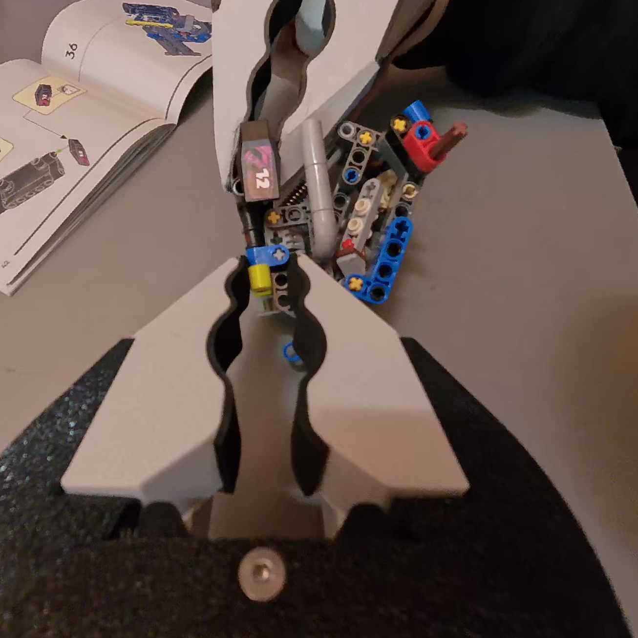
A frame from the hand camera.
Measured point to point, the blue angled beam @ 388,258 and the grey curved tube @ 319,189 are 3.4 centimeters apart.
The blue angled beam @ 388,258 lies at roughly 14.2 centimeters from the camera.
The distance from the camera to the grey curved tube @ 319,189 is 13.2 centimeters.
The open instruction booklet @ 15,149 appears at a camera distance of 18.2 centimeters.
